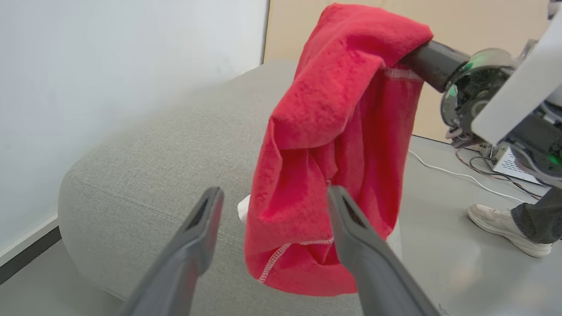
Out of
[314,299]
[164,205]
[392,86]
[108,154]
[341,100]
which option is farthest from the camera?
[108,154]

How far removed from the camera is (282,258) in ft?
0.74

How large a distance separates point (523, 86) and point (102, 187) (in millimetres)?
463

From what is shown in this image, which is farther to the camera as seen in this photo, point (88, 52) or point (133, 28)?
point (133, 28)

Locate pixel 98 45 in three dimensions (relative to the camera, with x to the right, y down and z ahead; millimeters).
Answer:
(-441, -275, 608)

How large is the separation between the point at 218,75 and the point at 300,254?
1102 millimetres

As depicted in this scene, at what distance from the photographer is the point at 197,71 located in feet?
3.35

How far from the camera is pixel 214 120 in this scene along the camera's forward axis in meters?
0.52

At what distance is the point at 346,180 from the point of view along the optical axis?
235 mm

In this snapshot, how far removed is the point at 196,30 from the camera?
0.95 meters

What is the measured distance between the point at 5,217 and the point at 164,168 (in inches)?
16.93

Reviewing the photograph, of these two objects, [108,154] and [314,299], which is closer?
[314,299]

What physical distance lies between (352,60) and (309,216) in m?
0.11

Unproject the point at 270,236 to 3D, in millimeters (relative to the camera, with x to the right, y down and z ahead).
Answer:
(-8, 60, 191)

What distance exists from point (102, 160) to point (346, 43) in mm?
406

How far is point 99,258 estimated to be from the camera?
0.38 meters

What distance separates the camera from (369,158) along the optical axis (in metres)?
0.24

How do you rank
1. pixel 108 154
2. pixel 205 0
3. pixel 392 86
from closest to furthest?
1. pixel 392 86
2. pixel 108 154
3. pixel 205 0

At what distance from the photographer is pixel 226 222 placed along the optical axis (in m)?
0.34

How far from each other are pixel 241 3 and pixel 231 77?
327 millimetres

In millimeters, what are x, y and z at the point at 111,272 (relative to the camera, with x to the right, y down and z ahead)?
(-275, 187, 391)

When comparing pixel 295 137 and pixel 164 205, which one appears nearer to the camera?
pixel 295 137

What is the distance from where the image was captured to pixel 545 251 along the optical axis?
0.80 m
